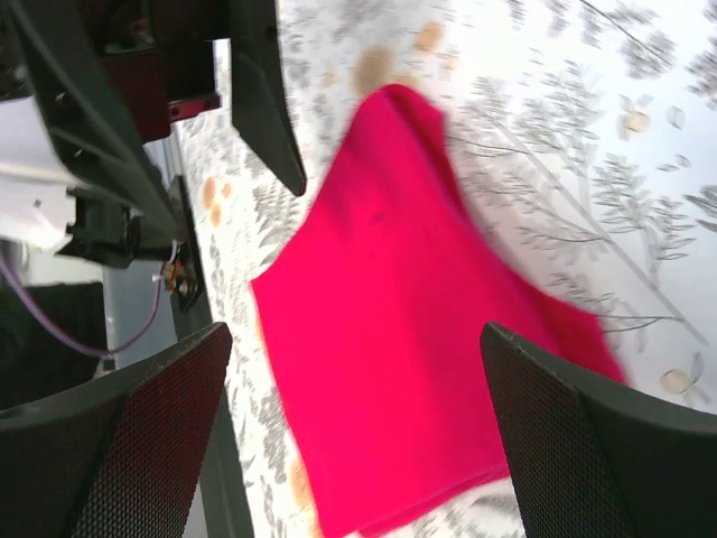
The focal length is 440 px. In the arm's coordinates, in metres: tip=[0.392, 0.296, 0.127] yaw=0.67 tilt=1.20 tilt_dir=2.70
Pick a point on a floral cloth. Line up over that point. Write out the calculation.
Floral cloth: pixel (578, 103)
Spot straight below the gripper: (521, 328)
Error right in the image ≈ 0.036 m
Error up in the image ≈ 0.103 m
Image right, in the arm's axes = (cos(yaw), sin(yaw)) = (cos(0.67), sin(0.67)) = (0.784, 0.621)
Image up, in the arm's axes = (-sin(yaw), cos(yaw)) = (-0.621, 0.784)
Move = error right × image right + error up × image up = 0.036 × (0.784, 0.621) + 0.103 × (-0.621, 0.784) = (-0.036, 0.103) m
Goal = tip + move = (0.392, 0.296) + (-0.036, 0.103) = (0.356, 0.399) m
Length of the move = √((-0.036)² + 0.103²) = 0.109 m
Lined up before moving (within 0.02 m)? 0.109 ≥ 0.02, so no
